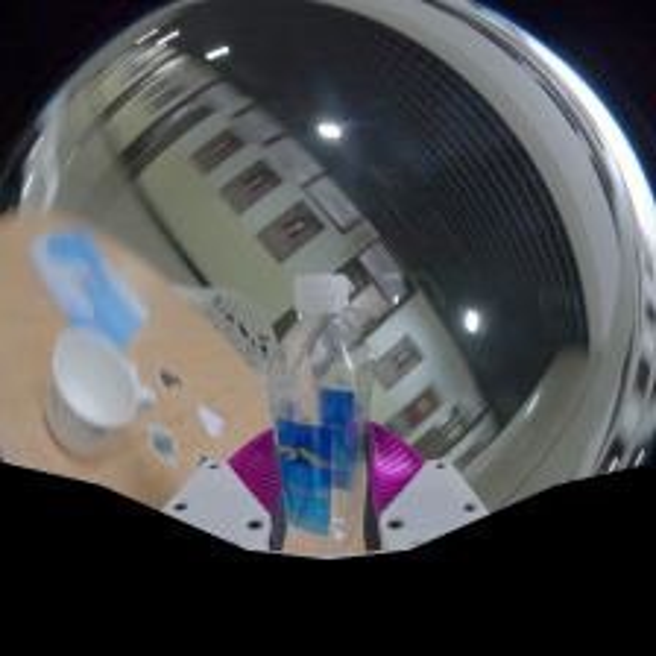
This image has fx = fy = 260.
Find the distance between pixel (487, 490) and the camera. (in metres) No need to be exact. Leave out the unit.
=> 1.3
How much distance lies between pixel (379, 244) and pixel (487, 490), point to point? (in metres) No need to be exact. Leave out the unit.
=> 3.5
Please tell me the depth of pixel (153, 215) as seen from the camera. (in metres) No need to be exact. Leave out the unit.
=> 3.2
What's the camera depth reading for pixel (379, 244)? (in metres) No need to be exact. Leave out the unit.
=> 3.8
